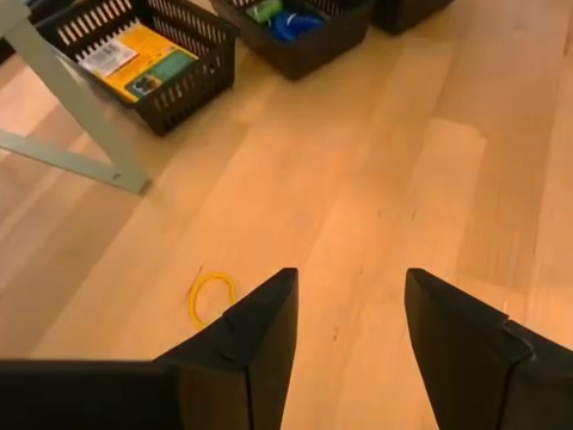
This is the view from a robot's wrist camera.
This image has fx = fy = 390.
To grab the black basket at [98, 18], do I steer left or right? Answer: left
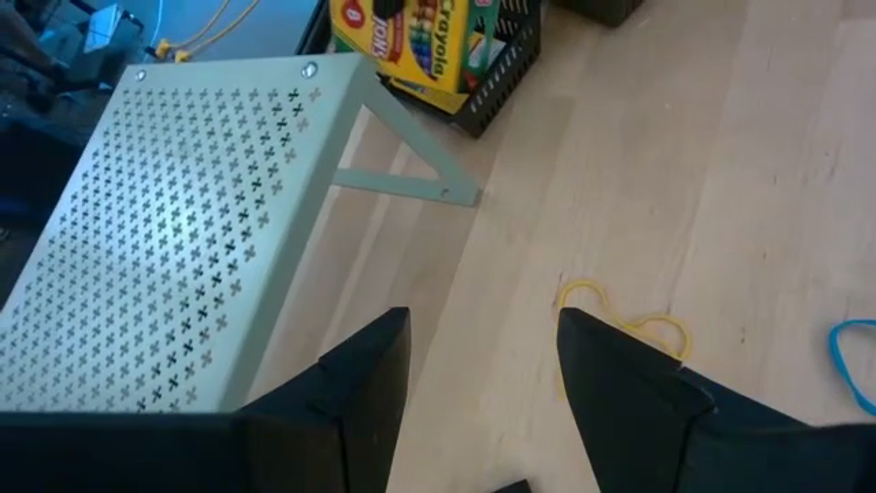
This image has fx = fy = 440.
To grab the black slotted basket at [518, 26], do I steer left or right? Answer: right
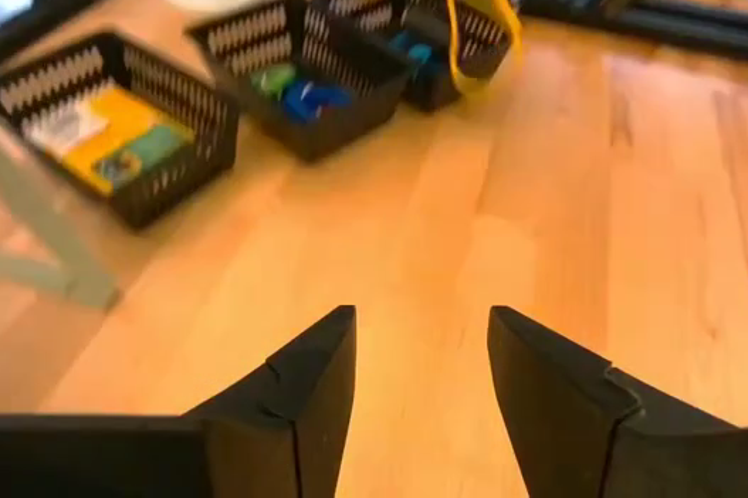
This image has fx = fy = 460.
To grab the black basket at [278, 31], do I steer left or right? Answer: left
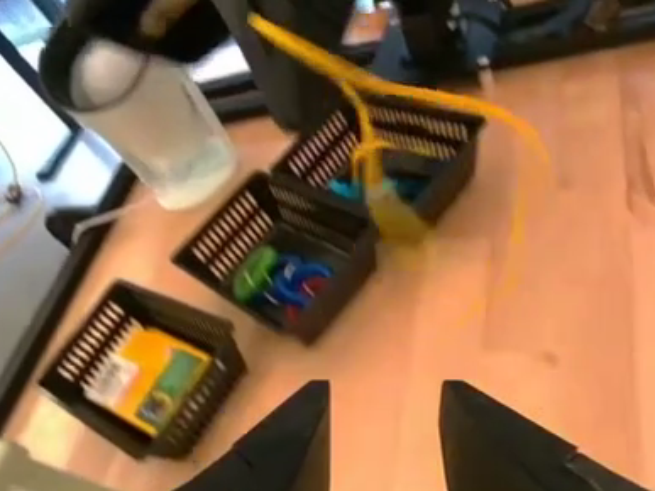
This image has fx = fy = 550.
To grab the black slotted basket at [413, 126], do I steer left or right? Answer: right
